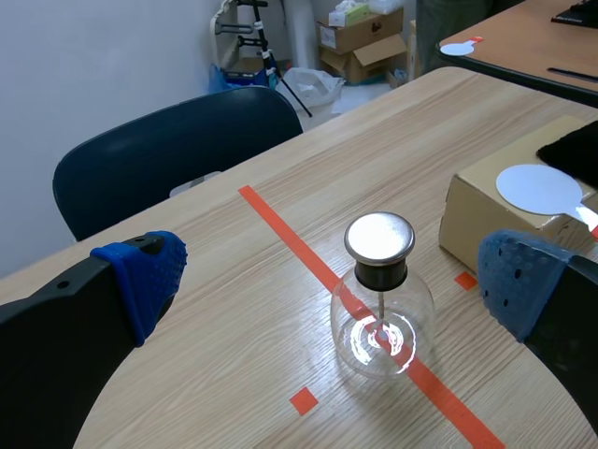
Q1. What's the distance between the spot at pixel (239, 205) and the spot at pixel (296, 249)?
1. 24 cm
2. 45 cm
3. 13 cm
4. 7 cm
A1. 3.

Q2. Guess how far the spot at pixel (275, 282) is from the lens.
1. 43 cm
2. 76 cm
A2. 1.

Q3. distance camera the spot at pixel (414, 411)
1. 32 cm
2. 20 cm
3. 8 cm
4. 13 cm
A3. 1.

